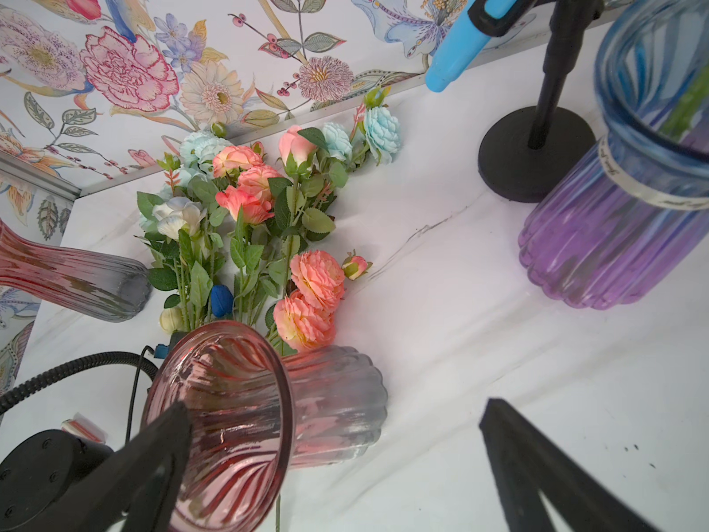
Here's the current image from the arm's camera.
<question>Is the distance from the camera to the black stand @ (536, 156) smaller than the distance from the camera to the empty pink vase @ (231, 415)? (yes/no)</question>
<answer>No</answer>
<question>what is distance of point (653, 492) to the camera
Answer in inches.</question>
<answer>About 10.0 in from the camera.</answer>
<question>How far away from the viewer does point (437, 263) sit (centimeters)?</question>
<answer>35.6 cm from the camera.</answer>
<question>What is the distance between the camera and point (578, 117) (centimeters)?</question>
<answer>Looks like 33.3 cm.</answer>
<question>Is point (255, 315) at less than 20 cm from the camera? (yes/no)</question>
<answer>No</answer>
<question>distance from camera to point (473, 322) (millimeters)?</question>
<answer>Somewhere near 327 mm.</answer>
